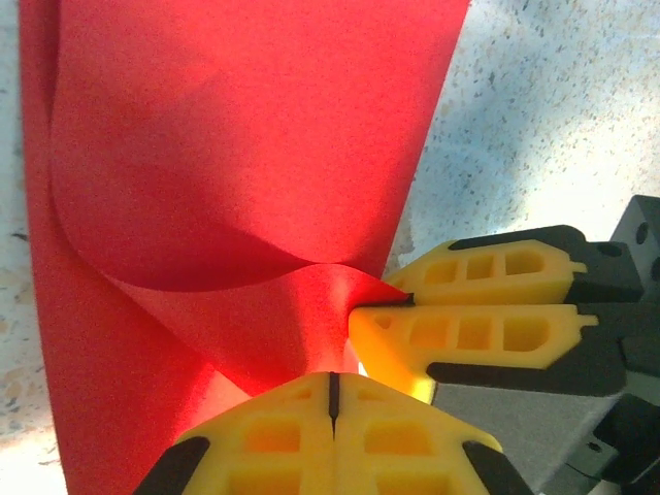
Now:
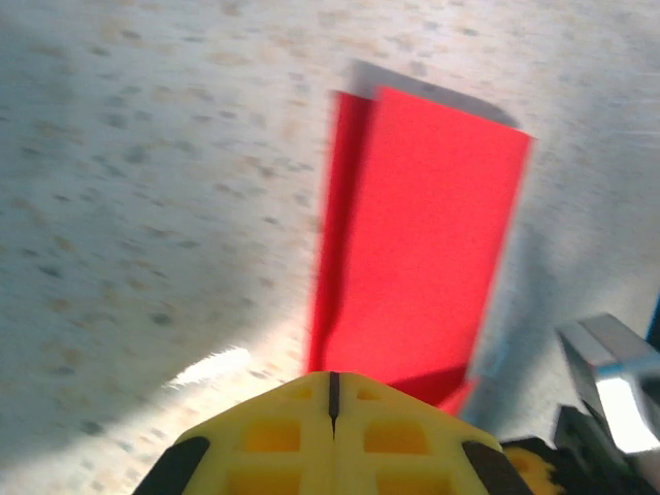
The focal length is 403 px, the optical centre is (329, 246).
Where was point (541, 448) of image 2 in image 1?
moved
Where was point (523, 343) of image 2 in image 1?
hidden
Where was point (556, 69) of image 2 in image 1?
out of view
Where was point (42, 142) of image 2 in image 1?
out of view
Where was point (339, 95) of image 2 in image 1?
out of view
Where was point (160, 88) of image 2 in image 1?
out of view
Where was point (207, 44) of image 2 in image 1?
out of view
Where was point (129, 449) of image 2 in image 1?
out of view
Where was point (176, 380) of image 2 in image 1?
out of view
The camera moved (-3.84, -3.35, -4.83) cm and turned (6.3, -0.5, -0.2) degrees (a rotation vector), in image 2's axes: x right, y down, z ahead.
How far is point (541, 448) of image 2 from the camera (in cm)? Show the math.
Match in image 1: it moved, so can't triangulate
Estimated depth ≈ 19.0 cm
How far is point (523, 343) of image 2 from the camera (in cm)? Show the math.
Match in image 1: hidden, so can't triangulate
Estimated depth ≈ 23.0 cm
